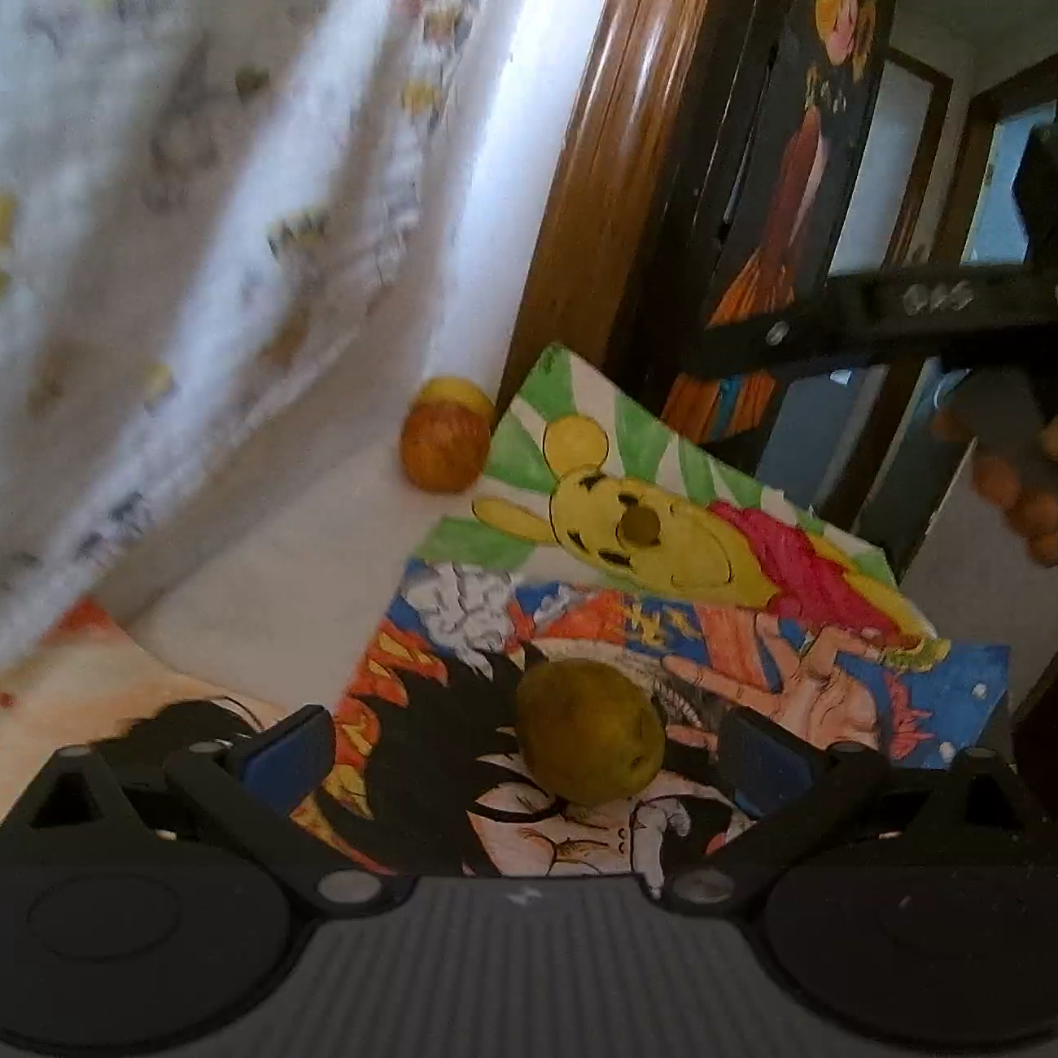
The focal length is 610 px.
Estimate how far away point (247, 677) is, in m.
0.229
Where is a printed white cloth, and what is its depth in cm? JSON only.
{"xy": [115, 245], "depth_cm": 13.0}
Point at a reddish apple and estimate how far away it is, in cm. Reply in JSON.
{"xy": [445, 448], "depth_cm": 38.4}
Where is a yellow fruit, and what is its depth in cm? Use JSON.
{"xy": [453, 395], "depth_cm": 42.3}
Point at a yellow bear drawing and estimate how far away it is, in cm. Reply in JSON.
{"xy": [653, 530], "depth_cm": 42.2}
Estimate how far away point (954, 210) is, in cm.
150.9
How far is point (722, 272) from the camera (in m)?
0.717
